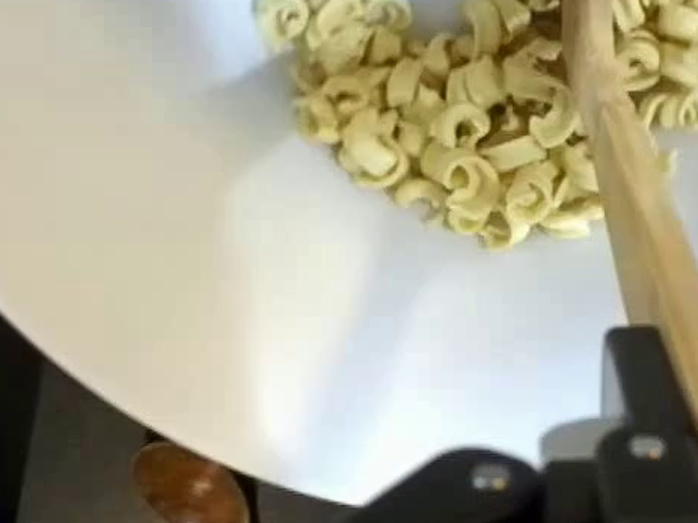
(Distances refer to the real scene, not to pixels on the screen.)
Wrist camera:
1. How long would a straight line from point (505, 139) to point (498, 514) be?
They're about 19.5 centimetres apart.
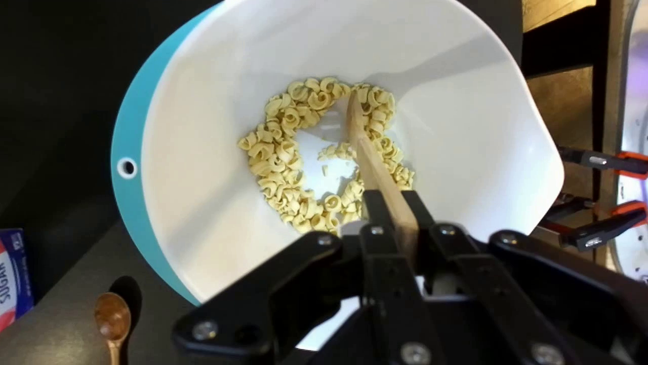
2. How long would a straight line from point (552, 210) to point (106, 269) be?
They're about 57.6 centimetres apart.
